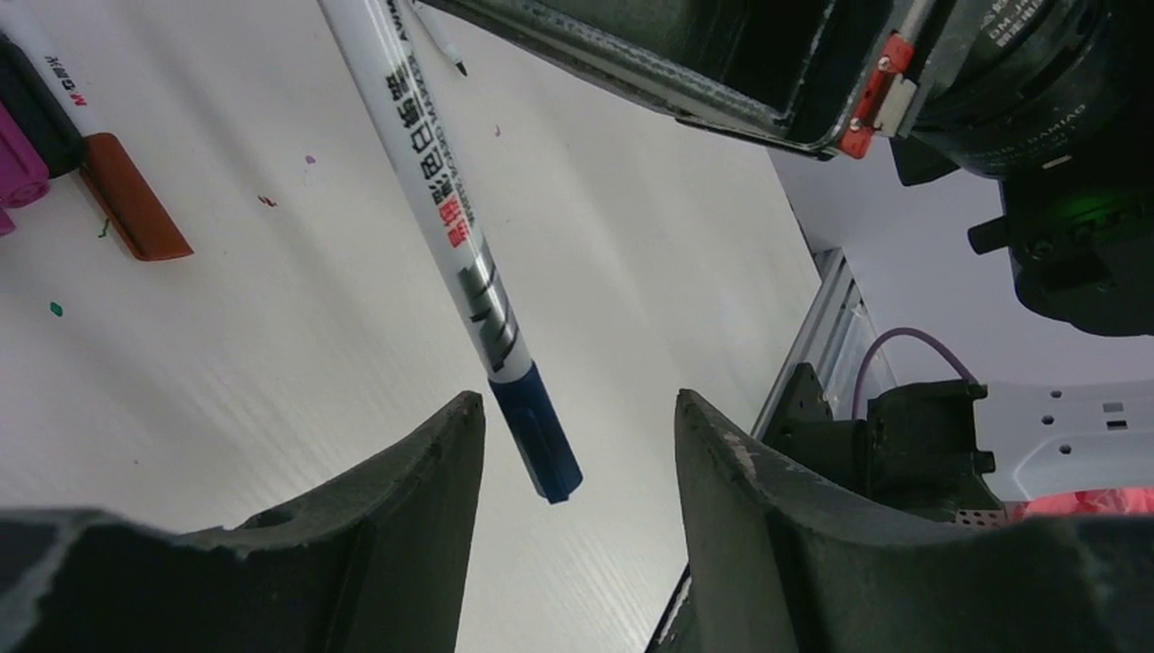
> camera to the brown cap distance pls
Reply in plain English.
18.2 cm or so.
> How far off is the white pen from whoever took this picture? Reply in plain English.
It's roughly 9.8 cm from the lens.
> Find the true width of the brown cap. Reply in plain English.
It measures about 1.5 cm.
